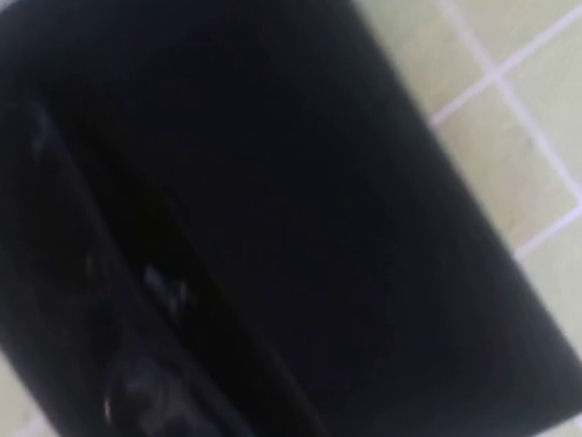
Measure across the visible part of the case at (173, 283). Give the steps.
Real size ≈ 12.7 cm
Opposite edges: (22, 381), (425, 123)
Apparent size = √((425 - 22)² + (381 - 123)²) = 479 px
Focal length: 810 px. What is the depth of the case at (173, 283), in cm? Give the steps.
Distance = focal length × real size / apparent size = 810 × 12.7 / 479 = 21.5 cm
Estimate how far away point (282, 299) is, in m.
0.210
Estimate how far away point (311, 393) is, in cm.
21.4
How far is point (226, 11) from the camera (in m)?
0.196
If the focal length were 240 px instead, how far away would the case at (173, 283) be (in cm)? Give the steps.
Distance = focal length × real size / apparent size = 240 × 12.7 / 479 = 6.4 cm
